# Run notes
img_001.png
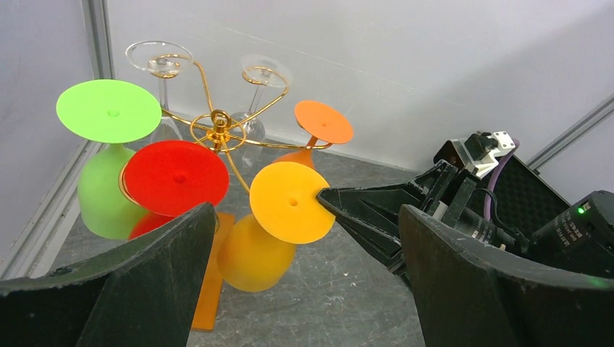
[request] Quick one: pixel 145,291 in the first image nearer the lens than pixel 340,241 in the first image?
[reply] yes
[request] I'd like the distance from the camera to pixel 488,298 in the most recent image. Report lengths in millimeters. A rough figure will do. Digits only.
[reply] 76
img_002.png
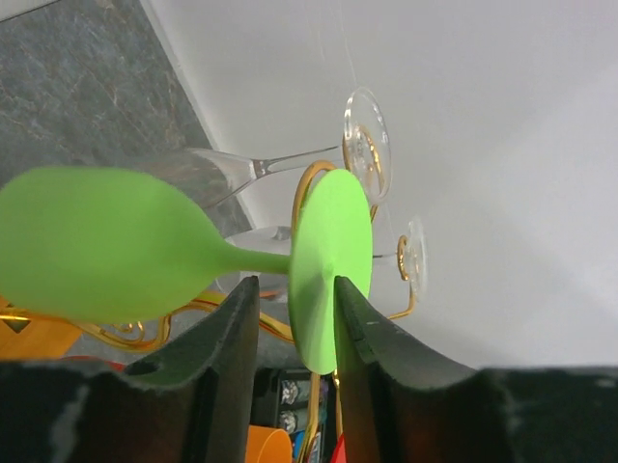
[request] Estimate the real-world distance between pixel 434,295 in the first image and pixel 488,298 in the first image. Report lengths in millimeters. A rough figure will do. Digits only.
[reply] 34
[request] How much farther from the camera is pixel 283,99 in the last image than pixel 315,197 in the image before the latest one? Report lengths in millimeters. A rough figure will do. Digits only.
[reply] 330
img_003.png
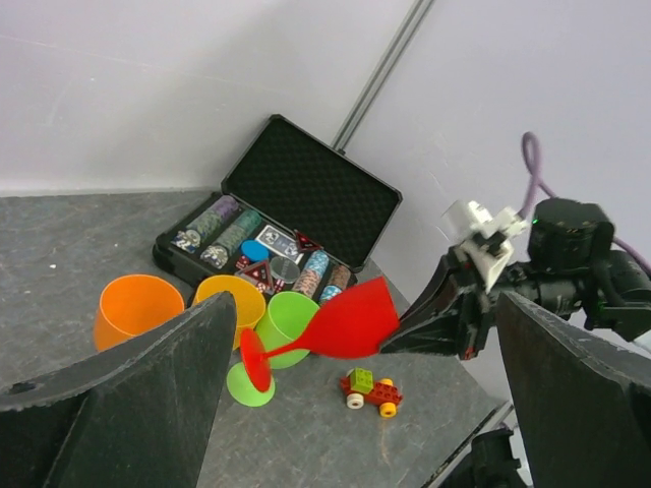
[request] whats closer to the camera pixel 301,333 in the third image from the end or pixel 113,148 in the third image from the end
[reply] pixel 113,148 in the third image from the end
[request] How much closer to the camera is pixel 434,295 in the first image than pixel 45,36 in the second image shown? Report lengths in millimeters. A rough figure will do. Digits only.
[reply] 300
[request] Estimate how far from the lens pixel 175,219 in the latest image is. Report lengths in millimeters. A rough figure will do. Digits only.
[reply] 853
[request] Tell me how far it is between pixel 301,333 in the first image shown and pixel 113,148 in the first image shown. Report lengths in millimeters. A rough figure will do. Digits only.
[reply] 416
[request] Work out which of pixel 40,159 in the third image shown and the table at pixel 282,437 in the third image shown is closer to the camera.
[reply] table at pixel 282,437 in the third image shown
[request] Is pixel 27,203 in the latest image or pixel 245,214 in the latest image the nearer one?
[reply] pixel 27,203 in the latest image
